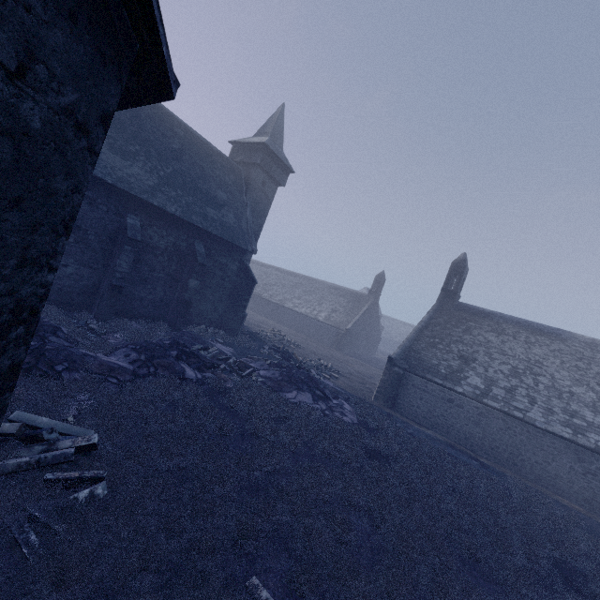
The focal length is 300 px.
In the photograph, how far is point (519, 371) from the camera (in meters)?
18.7

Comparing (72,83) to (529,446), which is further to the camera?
(529,446)

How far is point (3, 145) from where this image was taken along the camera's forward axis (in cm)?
268

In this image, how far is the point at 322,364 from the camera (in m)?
23.7

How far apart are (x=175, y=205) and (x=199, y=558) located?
677 inches

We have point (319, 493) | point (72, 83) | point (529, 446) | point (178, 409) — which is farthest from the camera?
point (529, 446)

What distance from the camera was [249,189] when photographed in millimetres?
24531

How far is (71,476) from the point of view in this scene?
17.4ft

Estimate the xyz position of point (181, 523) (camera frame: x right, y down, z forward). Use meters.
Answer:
(-2.17, 4.09, 5.48)

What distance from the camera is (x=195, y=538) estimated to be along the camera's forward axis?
5066 millimetres

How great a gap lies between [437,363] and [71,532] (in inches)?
787

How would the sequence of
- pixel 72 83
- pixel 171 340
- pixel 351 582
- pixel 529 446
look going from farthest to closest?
pixel 529 446 > pixel 171 340 > pixel 351 582 > pixel 72 83

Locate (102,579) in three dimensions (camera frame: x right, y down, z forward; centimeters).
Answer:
(-284, 402, 431)

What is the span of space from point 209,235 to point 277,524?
17.4 meters

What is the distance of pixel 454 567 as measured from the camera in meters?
6.65

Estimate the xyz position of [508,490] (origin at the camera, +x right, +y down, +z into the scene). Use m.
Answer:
(9.28, 8.49, 13.34)

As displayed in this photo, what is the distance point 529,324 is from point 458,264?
21.7 feet

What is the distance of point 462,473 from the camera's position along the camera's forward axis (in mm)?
12320

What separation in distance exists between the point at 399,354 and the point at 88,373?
17.8 metres

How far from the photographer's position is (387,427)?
15062mm

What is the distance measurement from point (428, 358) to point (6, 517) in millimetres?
20703

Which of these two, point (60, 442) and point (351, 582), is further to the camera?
point (60, 442)
